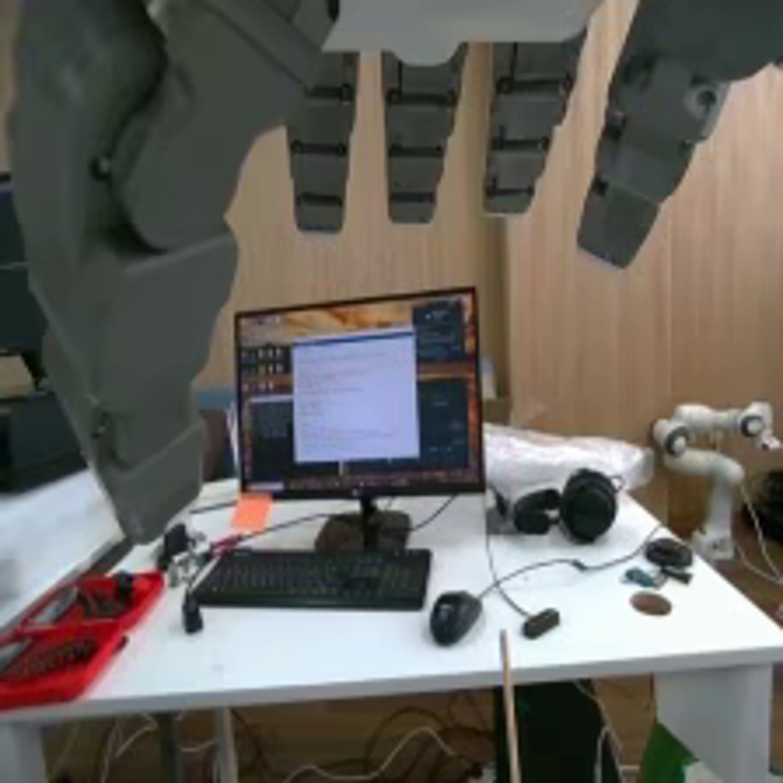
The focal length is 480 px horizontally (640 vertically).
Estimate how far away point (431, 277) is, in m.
2.60
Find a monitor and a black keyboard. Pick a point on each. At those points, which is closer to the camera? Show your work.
Monitor: pixel (365, 400), depth ≈ 101.2 cm
Black keyboard: pixel (242, 578), depth ≈ 90.8 cm
Depths: 90.8 < 101.2
Closer: black keyboard
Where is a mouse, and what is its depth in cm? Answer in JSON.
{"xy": [452, 616], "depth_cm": 72.0}
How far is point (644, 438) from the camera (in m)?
2.44
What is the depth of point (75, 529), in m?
1.08
